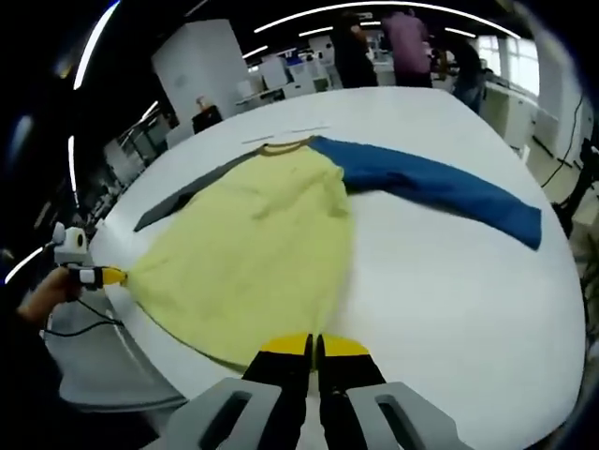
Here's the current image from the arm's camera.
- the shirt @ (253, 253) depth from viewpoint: 22.1 cm
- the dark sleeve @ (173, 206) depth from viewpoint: 40.2 cm
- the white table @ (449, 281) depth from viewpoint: 14.7 cm
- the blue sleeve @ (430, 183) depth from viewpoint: 21.5 cm
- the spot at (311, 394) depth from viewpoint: 12.3 cm
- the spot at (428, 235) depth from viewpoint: 18.3 cm
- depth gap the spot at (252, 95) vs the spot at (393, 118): 161.7 cm
